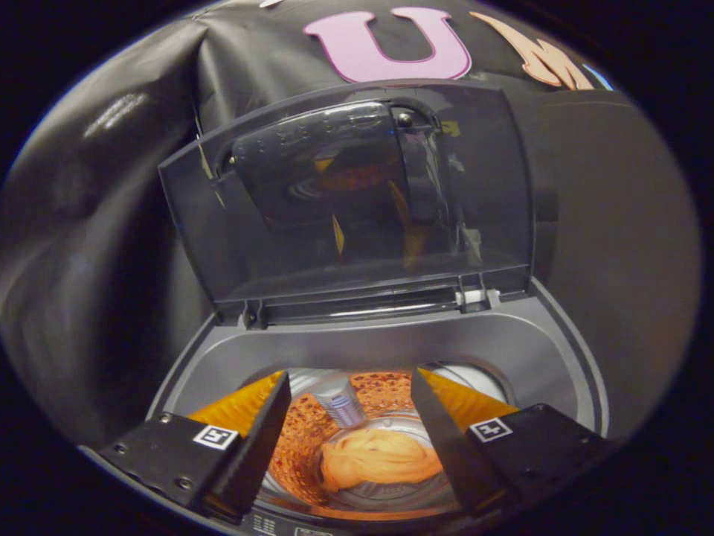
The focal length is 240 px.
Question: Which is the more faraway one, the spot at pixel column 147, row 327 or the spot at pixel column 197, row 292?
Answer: The spot at pixel column 197, row 292

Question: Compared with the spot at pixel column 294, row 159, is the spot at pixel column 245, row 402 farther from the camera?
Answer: No

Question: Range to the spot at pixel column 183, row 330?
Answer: 302 millimeters

